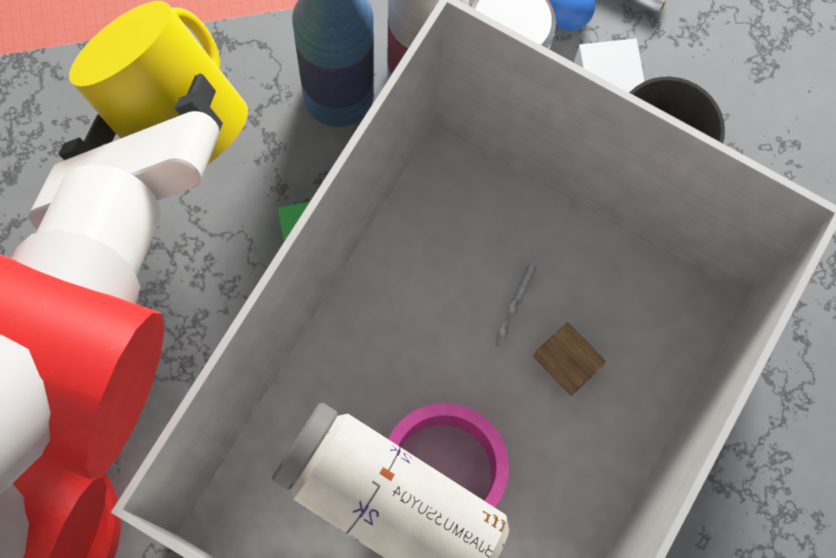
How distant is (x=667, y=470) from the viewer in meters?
0.926

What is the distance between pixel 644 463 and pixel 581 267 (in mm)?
164

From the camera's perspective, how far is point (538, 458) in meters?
1.008

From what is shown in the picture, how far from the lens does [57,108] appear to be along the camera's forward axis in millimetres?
1076

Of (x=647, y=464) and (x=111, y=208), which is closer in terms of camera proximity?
(x=111, y=208)

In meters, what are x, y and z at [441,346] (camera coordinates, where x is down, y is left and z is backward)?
(0.054, -0.018, -1.029)

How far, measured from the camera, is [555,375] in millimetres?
1014

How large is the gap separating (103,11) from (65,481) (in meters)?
1.389

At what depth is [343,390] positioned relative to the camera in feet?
3.339

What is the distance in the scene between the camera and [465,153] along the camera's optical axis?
1073mm

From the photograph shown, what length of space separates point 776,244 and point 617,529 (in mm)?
250

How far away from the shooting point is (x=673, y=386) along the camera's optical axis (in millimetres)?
1026

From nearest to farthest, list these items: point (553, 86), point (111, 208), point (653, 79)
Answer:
point (111, 208)
point (553, 86)
point (653, 79)

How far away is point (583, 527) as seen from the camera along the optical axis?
0.995 m

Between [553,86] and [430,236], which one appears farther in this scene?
[430,236]

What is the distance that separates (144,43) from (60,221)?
153mm

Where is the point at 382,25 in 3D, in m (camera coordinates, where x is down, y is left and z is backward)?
(-0.216, 0.030, -1.104)
